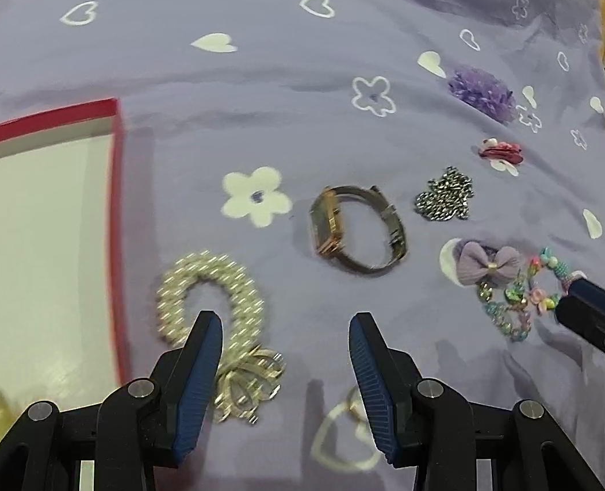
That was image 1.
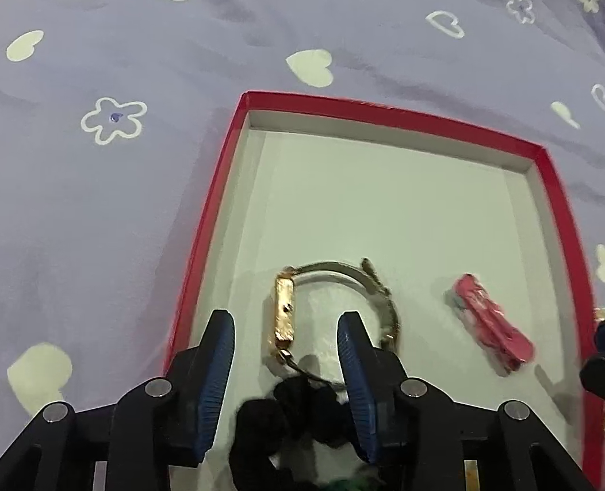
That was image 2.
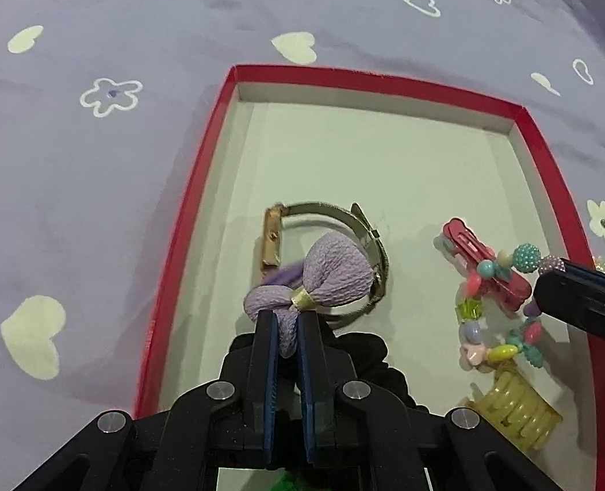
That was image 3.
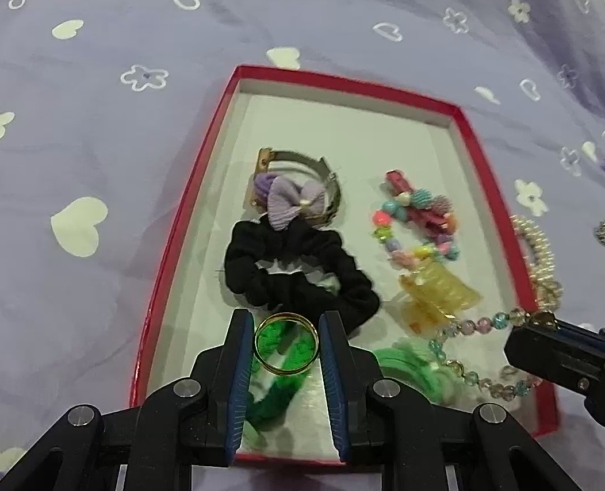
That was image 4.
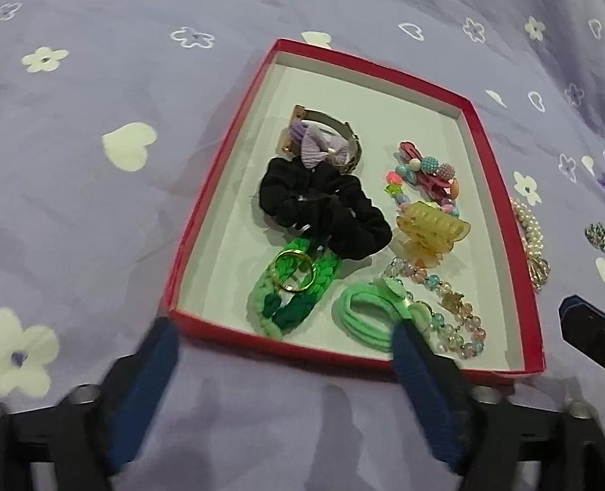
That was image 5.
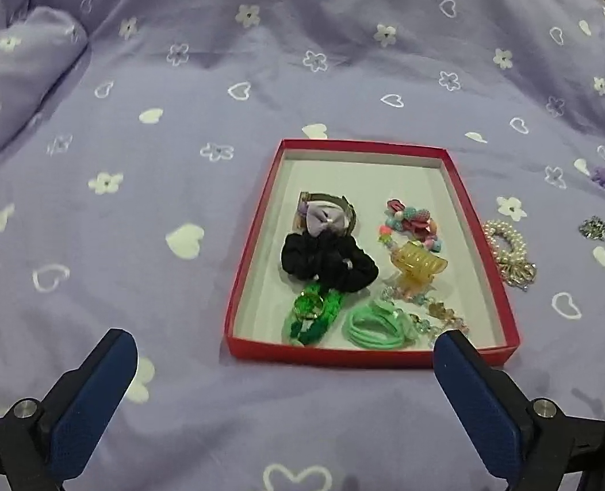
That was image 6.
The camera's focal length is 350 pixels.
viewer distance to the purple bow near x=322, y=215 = 323 mm
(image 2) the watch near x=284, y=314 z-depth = 144 mm
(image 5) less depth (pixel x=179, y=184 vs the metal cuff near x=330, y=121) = Pixel x=179, y=184
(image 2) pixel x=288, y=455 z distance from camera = 128 mm
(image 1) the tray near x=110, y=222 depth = 160 mm
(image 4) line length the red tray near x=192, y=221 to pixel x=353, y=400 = 151 mm
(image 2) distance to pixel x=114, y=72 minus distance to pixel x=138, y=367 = 61 mm
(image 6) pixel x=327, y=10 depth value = 505 mm
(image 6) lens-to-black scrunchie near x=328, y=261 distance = 276 mm
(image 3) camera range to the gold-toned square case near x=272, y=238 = 150 mm
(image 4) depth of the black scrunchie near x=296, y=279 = 169 mm
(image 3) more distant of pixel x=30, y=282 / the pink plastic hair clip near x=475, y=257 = The pink plastic hair clip near x=475, y=257
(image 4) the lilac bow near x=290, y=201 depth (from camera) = 202 mm
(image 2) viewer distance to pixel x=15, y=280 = 136 mm
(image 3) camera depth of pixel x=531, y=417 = 108 mm
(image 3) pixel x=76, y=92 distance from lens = 189 mm
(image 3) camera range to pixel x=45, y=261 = 140 mm
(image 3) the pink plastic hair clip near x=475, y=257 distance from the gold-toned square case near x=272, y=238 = 102 mm
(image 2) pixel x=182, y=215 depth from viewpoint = 172 mm
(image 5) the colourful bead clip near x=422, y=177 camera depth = 264 mm
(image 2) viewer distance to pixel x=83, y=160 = 171 mm
